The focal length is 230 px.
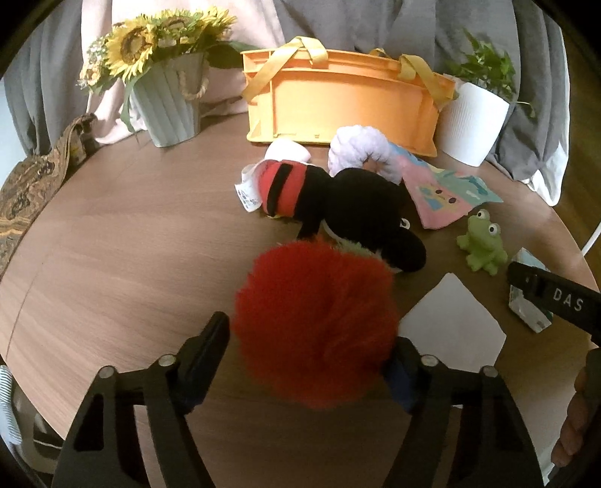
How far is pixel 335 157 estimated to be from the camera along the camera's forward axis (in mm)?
201

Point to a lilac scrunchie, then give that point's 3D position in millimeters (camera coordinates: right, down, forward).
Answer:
(360, 146), at (54, -93, 176)

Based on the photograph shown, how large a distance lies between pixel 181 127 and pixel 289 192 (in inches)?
12.67

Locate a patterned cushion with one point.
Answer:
(26, 187)

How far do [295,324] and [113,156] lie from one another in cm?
54.6

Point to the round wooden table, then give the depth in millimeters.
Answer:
(112, 262), 166 millimeters

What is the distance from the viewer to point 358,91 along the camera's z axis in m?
0.237

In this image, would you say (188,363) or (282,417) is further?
(282,417)

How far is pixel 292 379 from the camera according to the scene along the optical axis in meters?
0.082

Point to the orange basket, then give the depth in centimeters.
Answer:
(345,101), 25.1 centimeters

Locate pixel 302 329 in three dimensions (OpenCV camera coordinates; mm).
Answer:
(2, 28, 84)

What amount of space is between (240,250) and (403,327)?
130 mm

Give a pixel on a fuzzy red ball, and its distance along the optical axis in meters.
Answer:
[311,323], 0.084 meters

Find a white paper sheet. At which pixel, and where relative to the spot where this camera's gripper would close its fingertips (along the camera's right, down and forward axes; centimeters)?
(450,326), offset (10.4, 1.4, -0.4)

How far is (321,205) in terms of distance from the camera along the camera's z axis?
0.498 ft

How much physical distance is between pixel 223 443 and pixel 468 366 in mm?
156

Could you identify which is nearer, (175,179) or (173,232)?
(173,232)

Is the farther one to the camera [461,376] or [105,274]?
[105,274]

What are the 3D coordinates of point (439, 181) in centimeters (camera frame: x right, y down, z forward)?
(17.7, -9.2, 23.9)

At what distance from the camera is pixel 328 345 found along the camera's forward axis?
0.082m

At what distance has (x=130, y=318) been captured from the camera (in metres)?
0.133

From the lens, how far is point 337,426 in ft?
0.321

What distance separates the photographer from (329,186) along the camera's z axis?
0.152m
